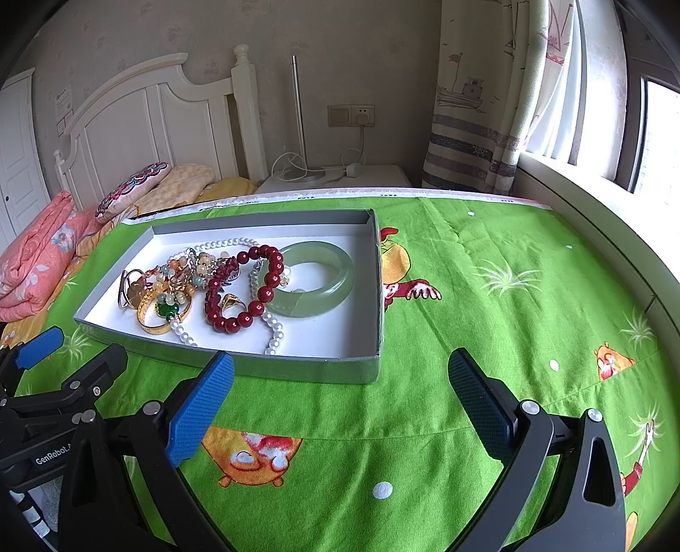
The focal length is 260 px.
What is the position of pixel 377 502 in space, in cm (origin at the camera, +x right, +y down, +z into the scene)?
(1.7, 10.9, 9.4)

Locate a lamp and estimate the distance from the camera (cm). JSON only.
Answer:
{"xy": [298, 115], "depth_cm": 76.7}

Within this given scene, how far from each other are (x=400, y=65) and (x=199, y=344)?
1.016 m

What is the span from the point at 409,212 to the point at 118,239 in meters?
0.483

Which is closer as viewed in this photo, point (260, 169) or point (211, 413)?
point (211, 413)

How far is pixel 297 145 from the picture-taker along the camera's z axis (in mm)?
912

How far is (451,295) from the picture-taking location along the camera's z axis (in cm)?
19.9

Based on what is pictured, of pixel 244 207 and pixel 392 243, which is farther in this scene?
pixel 244 207

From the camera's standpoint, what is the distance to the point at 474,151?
573mm

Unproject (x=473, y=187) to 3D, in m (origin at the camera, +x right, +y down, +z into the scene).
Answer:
(0.363, -0.257, 0.625)

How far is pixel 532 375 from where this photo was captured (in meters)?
0.135

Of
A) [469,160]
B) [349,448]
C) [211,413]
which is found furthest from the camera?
[469,160]

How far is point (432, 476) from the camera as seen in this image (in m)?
0.101

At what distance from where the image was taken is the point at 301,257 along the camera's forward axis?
0.232 meters

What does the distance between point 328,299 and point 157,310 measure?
159 mm

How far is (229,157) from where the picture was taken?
90.9 cm

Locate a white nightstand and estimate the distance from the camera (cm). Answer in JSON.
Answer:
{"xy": [374, 176], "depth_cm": 83.1}

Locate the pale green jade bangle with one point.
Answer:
[315,283]

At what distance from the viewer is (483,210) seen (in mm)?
319

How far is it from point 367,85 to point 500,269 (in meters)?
0.874

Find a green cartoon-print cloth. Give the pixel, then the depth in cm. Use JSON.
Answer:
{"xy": [489, 238], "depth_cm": 26.5}
